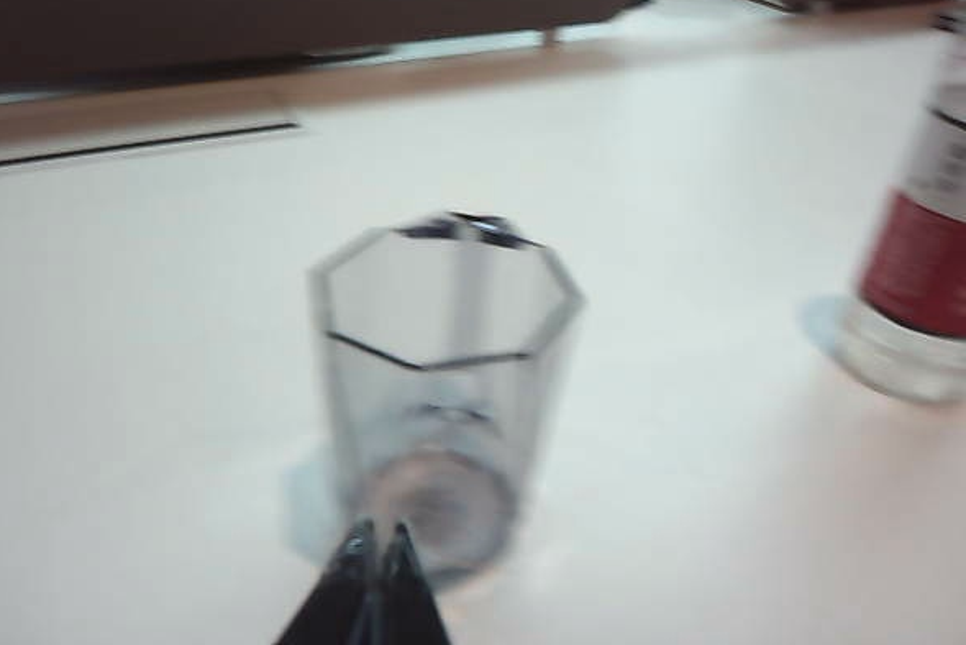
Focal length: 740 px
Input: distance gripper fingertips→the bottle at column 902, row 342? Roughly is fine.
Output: 31 cm
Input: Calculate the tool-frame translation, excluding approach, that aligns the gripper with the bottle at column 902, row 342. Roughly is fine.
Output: right 20 cm, down 12 cm
